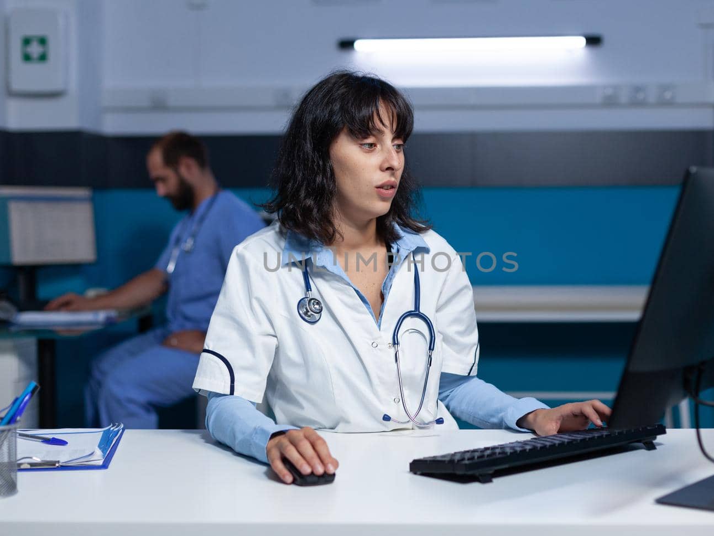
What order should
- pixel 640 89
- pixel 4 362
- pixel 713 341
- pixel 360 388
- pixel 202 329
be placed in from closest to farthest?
1. pixel 713 341
2. pixel 360 388
3. pixel 4 362
4. pixel 202 329
5. pixel 640 89

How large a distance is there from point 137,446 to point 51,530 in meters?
0.32

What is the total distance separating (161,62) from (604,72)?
78.2 inches

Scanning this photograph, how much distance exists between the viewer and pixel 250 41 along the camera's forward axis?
371cm

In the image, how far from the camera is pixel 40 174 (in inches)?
139

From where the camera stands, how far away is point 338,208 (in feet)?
4.95

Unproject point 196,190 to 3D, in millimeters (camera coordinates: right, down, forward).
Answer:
(-600, -290, 3087)

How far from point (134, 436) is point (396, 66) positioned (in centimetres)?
270

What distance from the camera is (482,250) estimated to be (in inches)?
141

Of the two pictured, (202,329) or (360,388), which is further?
(202,329)

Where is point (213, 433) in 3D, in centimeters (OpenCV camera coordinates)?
(-21, 24, 123)

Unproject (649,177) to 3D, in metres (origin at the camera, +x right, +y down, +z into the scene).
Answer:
(1.27, -0.39, 3.53)

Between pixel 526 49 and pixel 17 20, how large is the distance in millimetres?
2163

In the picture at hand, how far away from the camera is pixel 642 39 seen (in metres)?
3.53

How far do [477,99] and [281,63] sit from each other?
2.93 ft

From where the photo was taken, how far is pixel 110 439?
121cm

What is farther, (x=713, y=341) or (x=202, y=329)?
(x=202, y=329)

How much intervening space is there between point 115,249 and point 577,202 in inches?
82.3

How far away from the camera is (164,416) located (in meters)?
3.74

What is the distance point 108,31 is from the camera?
12.4 feet

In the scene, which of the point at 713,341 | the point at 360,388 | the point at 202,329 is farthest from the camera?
the point at 202,329

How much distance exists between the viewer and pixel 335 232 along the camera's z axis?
147cm

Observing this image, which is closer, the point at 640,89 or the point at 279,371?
the point at 279,371
